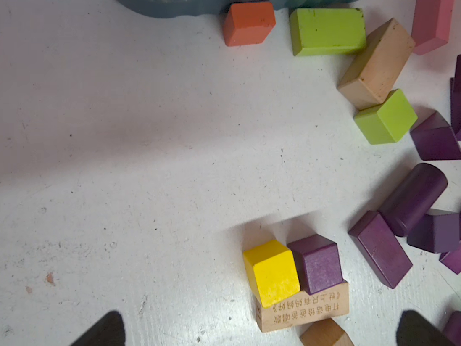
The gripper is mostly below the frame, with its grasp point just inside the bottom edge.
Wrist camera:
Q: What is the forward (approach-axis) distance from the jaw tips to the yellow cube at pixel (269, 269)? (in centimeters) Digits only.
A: 7.7
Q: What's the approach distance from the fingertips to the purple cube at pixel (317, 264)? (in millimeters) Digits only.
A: 88
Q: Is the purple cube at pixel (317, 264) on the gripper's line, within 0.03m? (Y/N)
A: N.
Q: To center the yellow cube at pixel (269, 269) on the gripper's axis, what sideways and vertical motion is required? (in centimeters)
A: right by 0.6, down by 5.3
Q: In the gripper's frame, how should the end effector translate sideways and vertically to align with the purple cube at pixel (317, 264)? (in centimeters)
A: right by 4.1, down by 5.8
